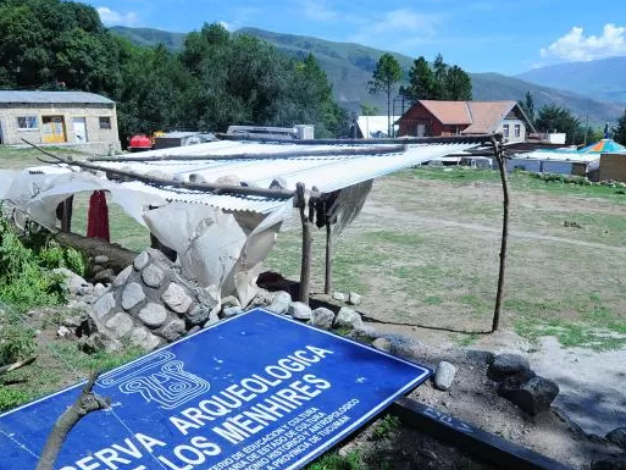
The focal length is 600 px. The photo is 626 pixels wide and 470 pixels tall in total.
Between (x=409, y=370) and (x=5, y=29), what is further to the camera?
(x=5, y=29)

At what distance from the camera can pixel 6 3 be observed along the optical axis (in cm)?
5126

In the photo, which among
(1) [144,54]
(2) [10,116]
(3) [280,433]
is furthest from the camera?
(1) [144,54]

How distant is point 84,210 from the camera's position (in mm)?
17951

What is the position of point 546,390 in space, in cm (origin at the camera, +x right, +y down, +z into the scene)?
(216, 143, 531)

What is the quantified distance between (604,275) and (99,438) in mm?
11002

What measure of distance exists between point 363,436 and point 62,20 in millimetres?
50034

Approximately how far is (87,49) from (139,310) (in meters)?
45.0

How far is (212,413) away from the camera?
4.74 meters

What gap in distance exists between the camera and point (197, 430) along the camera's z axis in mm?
4514

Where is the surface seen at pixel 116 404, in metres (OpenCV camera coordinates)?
(-1.61, 1.40, 4.81)

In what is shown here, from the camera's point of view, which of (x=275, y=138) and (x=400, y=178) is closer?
(x=275, y=138)

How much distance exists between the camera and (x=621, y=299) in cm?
1049

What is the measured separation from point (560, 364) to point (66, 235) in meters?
7.69

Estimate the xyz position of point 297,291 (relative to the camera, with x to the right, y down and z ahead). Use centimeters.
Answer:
(-26, 97, 999)

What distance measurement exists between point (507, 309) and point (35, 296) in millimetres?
7053

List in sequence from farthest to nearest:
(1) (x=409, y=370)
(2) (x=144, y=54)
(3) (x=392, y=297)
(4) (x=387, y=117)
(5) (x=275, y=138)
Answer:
(4) (x=387, y=117), (2) (x=144, y=54), (5) (x=275, y=138), (3) (x=392, y=297), (1) (x=409, y=370)

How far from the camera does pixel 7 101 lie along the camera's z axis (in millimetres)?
34223

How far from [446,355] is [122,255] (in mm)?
5173

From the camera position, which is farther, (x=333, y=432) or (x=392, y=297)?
(x=392, y=297)

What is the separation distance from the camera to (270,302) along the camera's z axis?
26.6 feet

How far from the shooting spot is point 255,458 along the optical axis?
423 centimetres

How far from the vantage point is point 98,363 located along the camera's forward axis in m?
6.03
